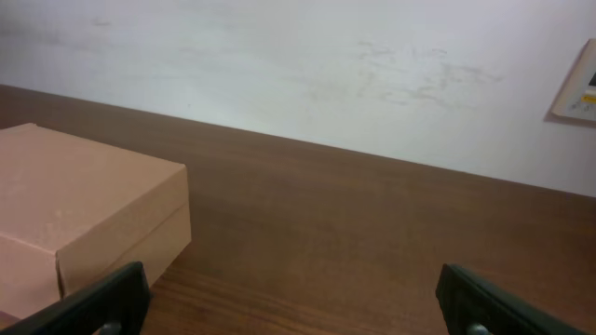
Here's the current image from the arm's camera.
Input: How far forward of the tool tip is the box at [94, 196], along the tool axis?
a. 12.8 cm
b. 21.8 cm
c. 37.4 cm
d. 7.5 cm
Output: a
Input: What direction, left or right, puts the gripper in line with the box at [94, 196]?
a. left
b. right
Output: a
